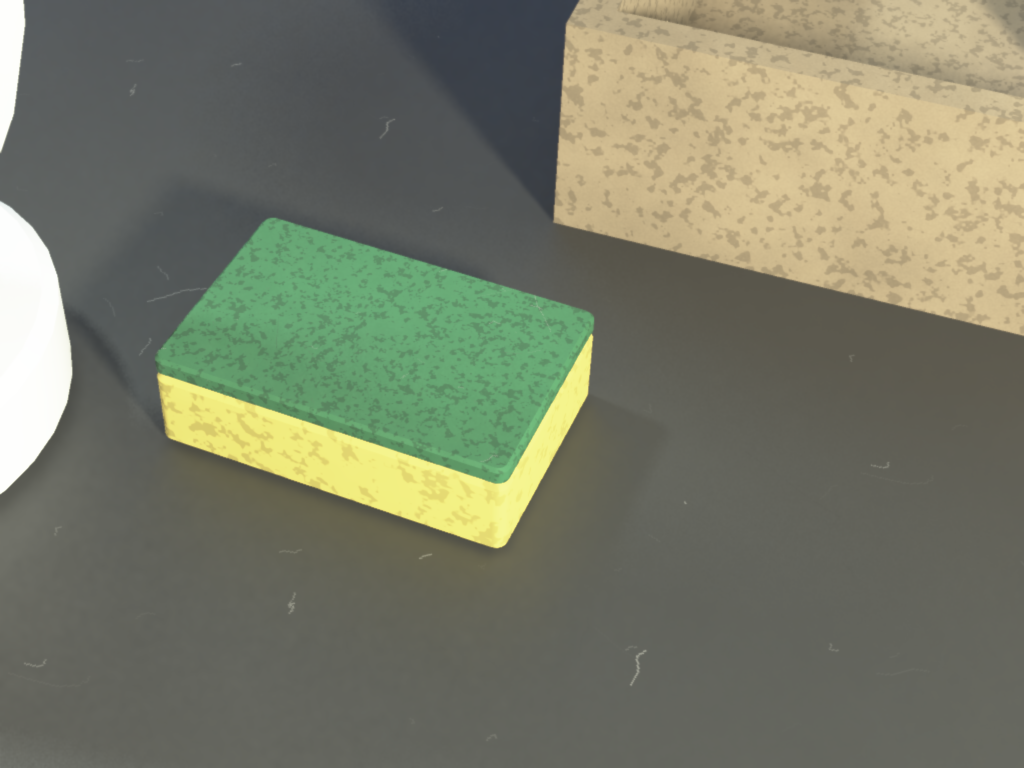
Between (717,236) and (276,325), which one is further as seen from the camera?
(717,236)

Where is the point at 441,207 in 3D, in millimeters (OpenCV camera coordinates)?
(-23, -57, 581)

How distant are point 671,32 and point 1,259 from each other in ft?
0.663

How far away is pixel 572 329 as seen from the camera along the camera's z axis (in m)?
0.495

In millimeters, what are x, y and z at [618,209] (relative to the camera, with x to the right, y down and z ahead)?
(34, -55, 566)

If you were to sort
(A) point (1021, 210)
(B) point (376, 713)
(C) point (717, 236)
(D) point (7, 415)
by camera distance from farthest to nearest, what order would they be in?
(C) point (717, 236) > (A) point (1021, 210) > (D) point (7, 415) > (B) point (376, 713)

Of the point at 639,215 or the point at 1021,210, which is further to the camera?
the point at 639,215

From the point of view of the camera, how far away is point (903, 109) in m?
0.508

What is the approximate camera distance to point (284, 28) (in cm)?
65.1

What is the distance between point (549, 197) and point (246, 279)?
0.123m

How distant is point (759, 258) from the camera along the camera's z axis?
0.560 metres

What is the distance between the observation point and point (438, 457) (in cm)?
46.2

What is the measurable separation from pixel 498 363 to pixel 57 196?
0.180m

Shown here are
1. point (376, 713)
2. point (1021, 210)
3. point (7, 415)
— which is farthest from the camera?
point (1021, 210)

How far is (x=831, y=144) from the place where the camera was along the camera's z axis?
0.523 m

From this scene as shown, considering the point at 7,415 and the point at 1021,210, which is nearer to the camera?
the point at 7,415

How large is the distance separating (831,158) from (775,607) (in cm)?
13.9

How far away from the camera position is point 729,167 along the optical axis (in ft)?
1.774

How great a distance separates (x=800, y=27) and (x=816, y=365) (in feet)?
0.577

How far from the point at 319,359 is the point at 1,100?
105 mm

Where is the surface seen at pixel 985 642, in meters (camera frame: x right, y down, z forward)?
(0.122, 0.067, 0.463)

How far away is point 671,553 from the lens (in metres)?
0.481

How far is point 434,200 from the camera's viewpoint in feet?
1.915
